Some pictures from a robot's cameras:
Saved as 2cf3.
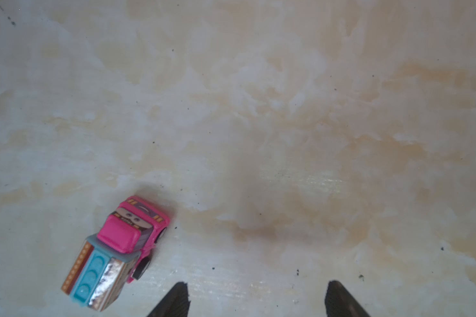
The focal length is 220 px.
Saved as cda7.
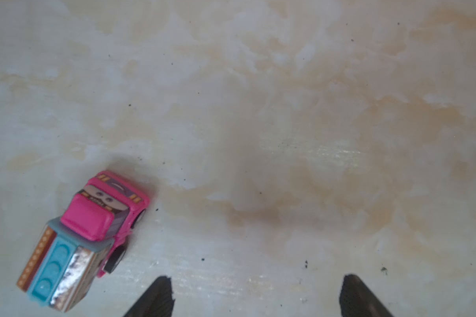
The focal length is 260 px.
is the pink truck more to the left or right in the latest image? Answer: Left.
